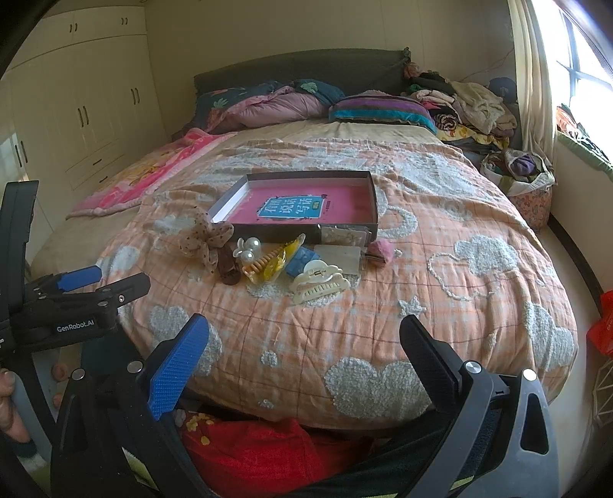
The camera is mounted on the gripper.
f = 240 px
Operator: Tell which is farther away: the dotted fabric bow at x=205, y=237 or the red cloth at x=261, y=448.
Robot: the dotted fabric bow
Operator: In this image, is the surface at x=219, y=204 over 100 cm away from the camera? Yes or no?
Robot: no
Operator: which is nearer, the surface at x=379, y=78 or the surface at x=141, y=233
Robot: the surface at x=141, y=233
